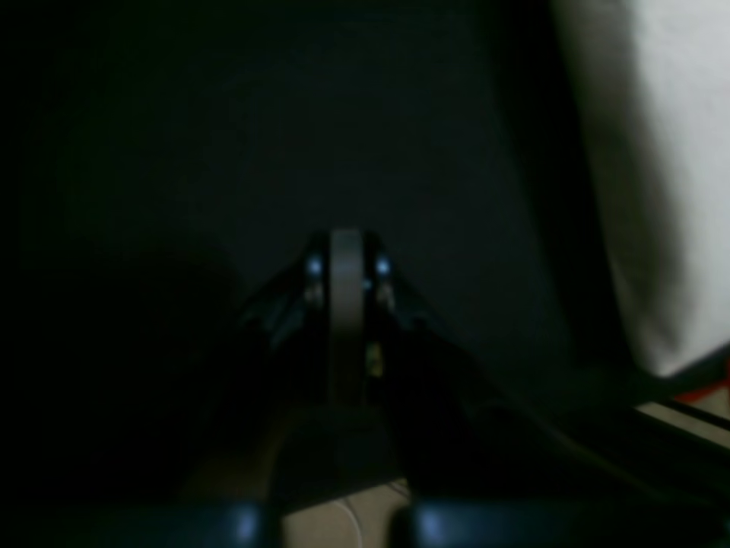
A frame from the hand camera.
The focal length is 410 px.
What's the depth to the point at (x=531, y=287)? 0.173 m
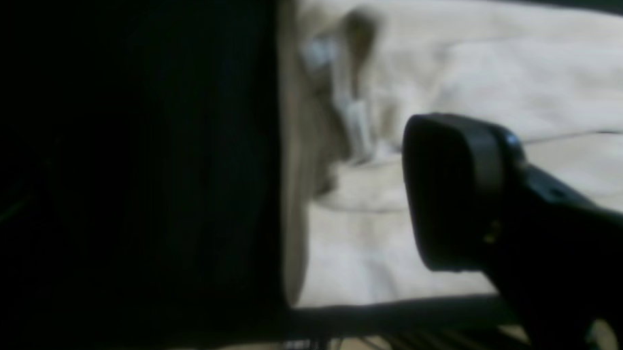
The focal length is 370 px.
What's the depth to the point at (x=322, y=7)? 0.188 m
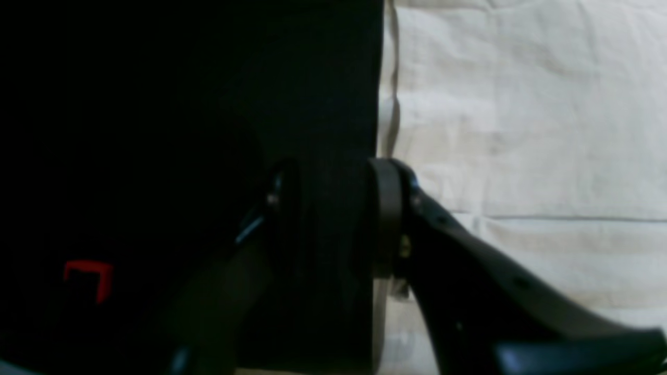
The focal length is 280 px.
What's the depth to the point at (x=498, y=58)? 0.168 m
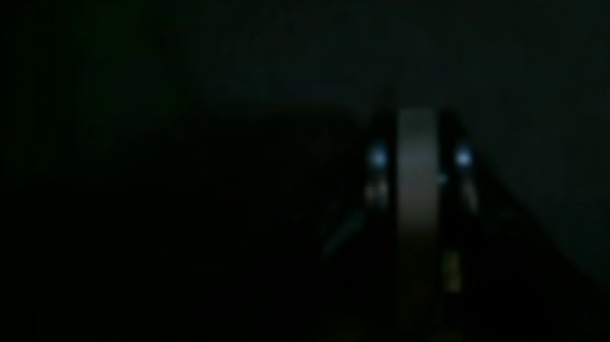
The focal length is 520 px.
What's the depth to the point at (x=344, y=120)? 0.130 m
